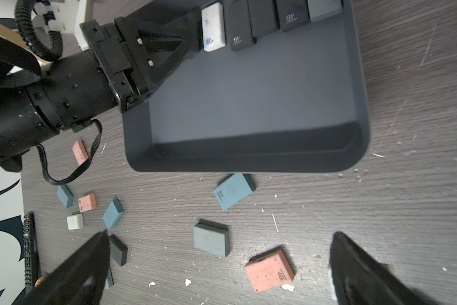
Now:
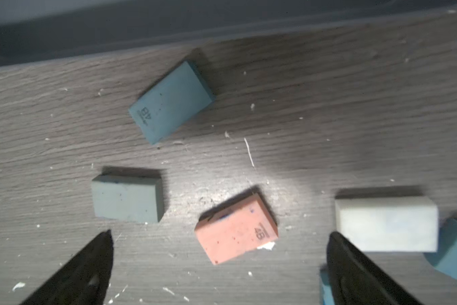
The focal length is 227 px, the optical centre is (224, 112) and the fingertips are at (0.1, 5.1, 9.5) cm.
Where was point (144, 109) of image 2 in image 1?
[220, 191]
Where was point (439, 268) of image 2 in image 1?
out of view
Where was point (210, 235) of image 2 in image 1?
[253, 271]
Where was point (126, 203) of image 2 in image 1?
[209, 242]
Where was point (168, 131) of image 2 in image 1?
[231, 205]
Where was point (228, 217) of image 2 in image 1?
[262, 261]
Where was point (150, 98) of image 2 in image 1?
[223, 186]
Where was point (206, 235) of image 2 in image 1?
[251, 271]
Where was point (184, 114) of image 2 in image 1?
[239, 197]
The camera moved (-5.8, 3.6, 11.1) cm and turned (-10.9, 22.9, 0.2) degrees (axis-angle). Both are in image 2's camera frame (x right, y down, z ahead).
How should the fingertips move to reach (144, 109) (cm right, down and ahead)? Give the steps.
In image 1: (220, 191)
Lens distortion: small, but non-square pixels can throw off triangulation
Estimated depth ≈ 13.0 cm
Right of the camera = (x - centre x) × depth / focal length = (144 - 224) × 13.0 / 227 = -4.6 cm
Down from the camera = (y - centre y) × depth / focal length = (109 - 112) × 13.0 / 227 = -0.2 cm
From the fingertips = (right, down, depth) - fingertips = (-4.6, -0.2, 13.0) - (0.1, 5.1, 9.5) = (-4.7, -5.3, 3.5) cm
Would closing now pinch that exact spot? no
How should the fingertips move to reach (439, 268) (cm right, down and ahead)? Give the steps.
In image 1: out of view, so can't triangulate
Estimated depth ≈ 11.5 cm
Right of the camera ≈ 11.0 cm
Down from the camera ≈ 7.3 cm
From the fingertips = (right, down, depth) - fingertips = (11.0, 7.3, 11.5) - (0.1, 5.1, 9.5) = (10.9, 2.2, 2.0) cm
Would closing now pinch that exact spot? no
